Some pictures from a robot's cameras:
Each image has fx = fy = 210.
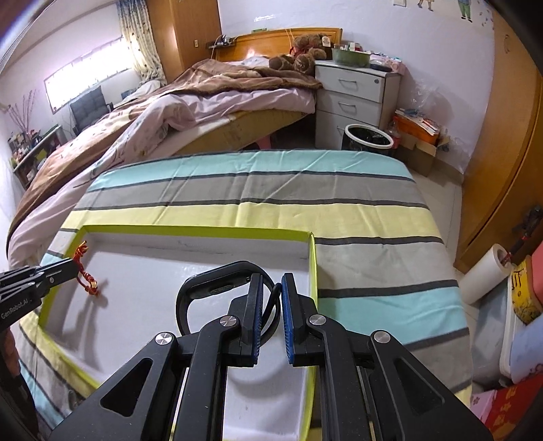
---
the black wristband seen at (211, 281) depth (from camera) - 12.3 centimeters.
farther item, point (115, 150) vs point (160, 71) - Point (160, 71).
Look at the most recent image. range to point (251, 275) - 11.7 centimeters.
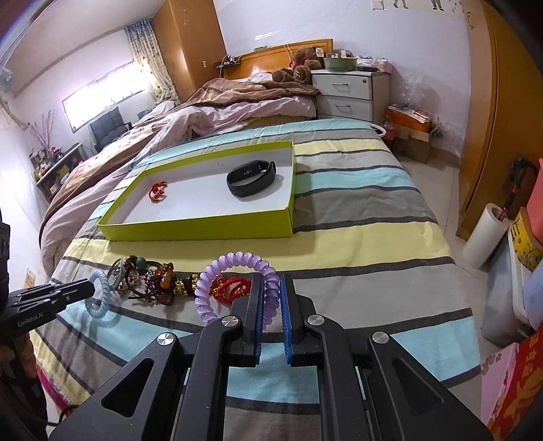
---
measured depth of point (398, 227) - 17.2 centimeters.
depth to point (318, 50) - 108.0 centimeters.
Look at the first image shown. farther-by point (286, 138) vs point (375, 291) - 114.5 centimeters.
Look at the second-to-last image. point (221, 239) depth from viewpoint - 17.1 centimeters.
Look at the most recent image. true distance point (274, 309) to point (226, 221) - 9.5 centimeters.
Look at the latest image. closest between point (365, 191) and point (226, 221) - Point (226, 221).
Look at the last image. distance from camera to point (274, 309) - 12.0 centimeters.
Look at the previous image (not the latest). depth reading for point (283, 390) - 10.9 centimeters.
